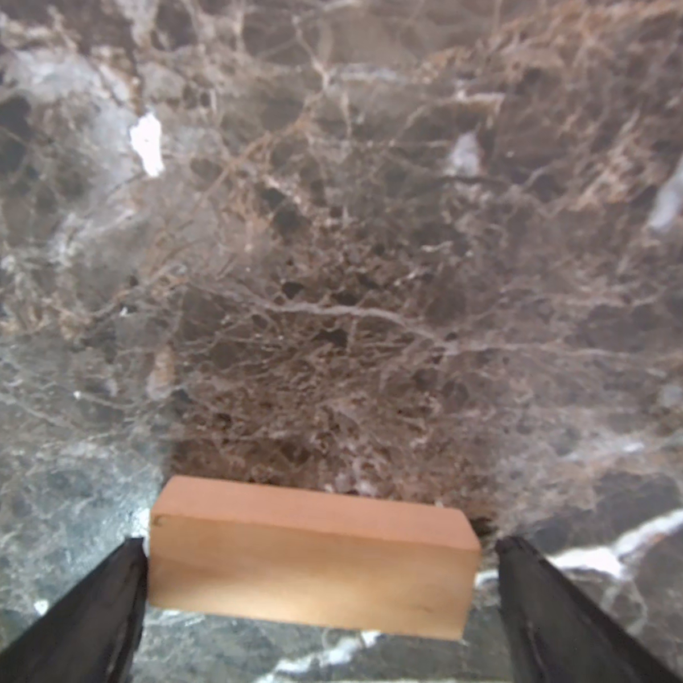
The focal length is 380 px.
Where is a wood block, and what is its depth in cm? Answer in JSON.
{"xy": [255, 551], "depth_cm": 8.4}
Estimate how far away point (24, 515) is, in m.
0.101
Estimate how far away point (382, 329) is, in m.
0.090
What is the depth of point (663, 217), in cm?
8.4
